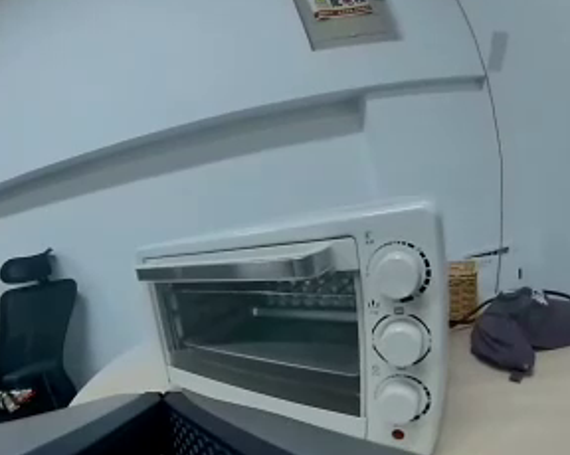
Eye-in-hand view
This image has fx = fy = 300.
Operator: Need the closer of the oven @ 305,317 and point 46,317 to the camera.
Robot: The oven @ 305,317.
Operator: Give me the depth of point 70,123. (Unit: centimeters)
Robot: 106.1 centimeters.
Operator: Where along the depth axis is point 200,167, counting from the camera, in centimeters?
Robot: 128.1 centimeters.
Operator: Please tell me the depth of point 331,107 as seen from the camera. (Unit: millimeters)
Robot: 1369 millimeters.
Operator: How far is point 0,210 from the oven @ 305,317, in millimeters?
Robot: 1619 millimeters.
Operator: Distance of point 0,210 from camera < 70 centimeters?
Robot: Nope.
